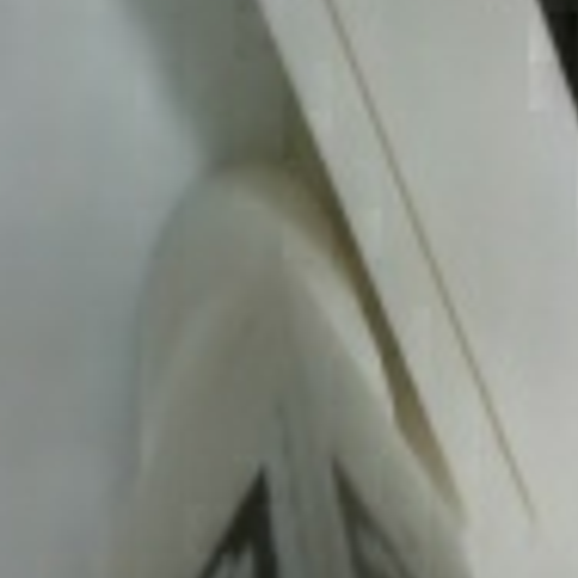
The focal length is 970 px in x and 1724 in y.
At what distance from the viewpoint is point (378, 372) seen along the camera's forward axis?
0.423 feet

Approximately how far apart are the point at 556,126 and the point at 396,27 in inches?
0.88

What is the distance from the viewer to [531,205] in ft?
0.41

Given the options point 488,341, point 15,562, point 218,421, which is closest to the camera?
point 218,421

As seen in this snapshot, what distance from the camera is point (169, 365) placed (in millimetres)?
124

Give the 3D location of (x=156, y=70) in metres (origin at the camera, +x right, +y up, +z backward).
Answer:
(-0.019, 0.018, -0.141)

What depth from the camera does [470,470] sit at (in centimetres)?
13.1

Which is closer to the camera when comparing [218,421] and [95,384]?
[218,421]

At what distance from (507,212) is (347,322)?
22mm

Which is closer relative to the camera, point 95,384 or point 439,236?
point 439,236

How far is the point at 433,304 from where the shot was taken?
0.13 m

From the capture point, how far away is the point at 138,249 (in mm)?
145

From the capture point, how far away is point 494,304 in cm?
12.8

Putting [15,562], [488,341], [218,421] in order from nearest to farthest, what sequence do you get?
[218,421]
[488,341]
[15,562]

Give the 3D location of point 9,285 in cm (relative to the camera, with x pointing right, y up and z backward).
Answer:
(-4.2, 0.0, -14.3)

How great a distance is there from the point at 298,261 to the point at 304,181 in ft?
0.06

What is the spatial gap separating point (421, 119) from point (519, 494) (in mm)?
33

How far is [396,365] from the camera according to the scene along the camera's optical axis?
0.436ft

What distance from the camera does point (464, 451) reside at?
0.13 m

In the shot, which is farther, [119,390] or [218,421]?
[119,390]

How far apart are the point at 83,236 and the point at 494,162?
60 millimetres

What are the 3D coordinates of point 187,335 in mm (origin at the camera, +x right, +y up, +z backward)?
(-13, -3, -122)
